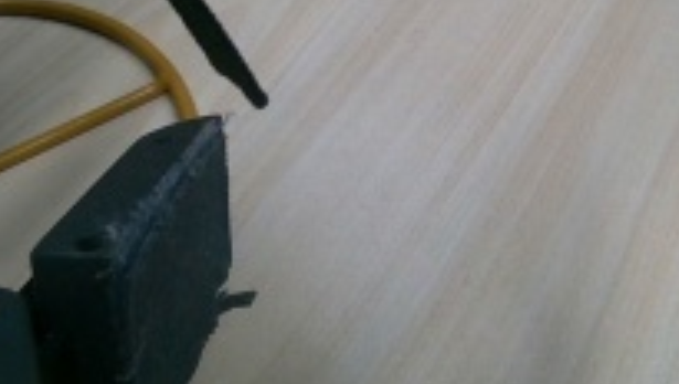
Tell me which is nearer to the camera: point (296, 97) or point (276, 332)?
point (276, 332)

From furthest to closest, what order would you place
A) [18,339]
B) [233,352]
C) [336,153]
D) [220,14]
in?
[220,14] > [336,153] > [233,352] > [18,339]

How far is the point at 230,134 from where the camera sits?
0.196 meters

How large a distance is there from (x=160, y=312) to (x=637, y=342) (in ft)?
0.363

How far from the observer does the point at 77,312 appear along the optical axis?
0.072 metres

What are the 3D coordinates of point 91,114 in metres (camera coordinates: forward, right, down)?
(0.201, -0.067, -0.022)

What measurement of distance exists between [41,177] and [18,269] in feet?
0.087

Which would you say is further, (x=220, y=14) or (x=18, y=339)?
(x=220, y=14)

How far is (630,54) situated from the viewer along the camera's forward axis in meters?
0.196

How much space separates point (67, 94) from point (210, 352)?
3.64 inches

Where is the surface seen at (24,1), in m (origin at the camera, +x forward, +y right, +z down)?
(0.231, -0.099, -0.061)

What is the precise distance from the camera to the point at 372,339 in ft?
0.523

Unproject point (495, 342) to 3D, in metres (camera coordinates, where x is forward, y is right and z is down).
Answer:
(0.156, 0.034, 0.032)

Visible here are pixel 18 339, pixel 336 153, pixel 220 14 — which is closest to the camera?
pixel 18 339

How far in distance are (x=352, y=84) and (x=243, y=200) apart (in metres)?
0.046

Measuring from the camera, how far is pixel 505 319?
0.519 ft

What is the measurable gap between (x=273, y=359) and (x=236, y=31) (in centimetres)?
10.4

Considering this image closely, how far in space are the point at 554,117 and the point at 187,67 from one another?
0.105 m

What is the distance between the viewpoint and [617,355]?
0.151m

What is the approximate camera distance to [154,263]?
78mm

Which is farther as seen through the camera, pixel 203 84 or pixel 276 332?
pixel 203 84

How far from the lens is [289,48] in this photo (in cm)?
21.1

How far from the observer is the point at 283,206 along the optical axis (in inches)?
7.12
